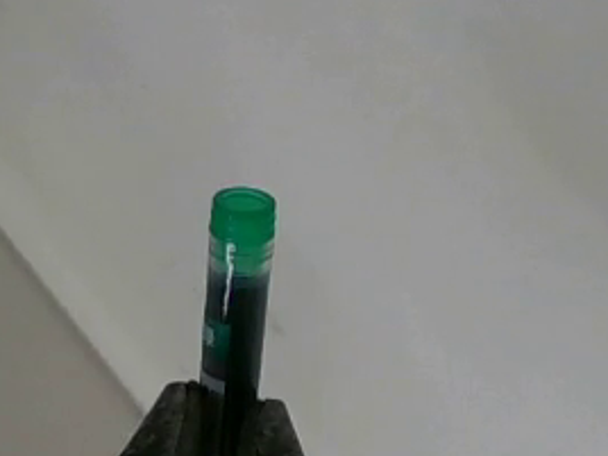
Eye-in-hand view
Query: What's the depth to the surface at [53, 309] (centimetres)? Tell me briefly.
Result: Looking through the camera, the surface at [53, 309] is about 78.3 cm away.
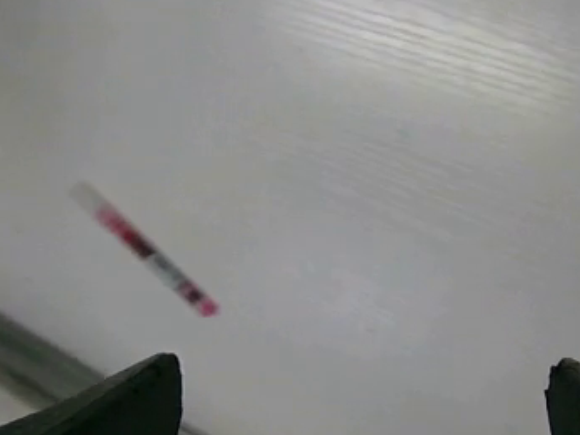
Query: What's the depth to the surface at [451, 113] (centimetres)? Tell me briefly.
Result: Looking through the camera, the surface at [451, 113] is about 34.8 cm away.
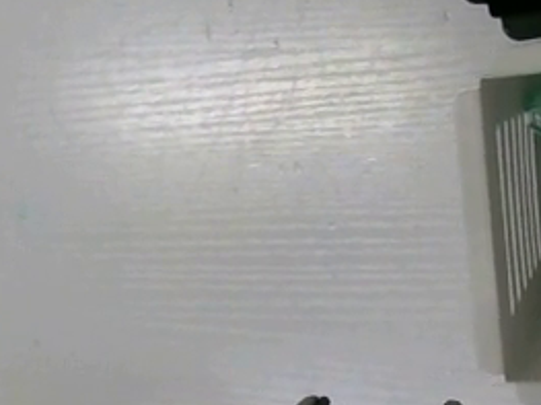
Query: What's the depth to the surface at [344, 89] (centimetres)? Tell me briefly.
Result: Looking through the camera, the surface at [344, 89] is about 30.4 cm away.
